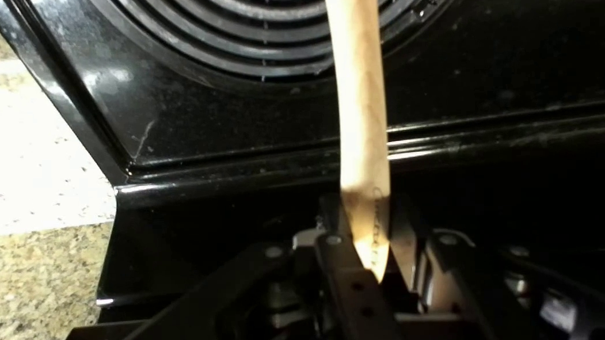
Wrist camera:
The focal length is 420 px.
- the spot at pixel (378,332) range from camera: 3 in
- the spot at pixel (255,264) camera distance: 4 in
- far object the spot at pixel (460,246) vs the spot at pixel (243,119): the spot at pixel (243,119)
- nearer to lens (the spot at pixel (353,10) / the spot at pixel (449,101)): the spot at pixel (353,10)
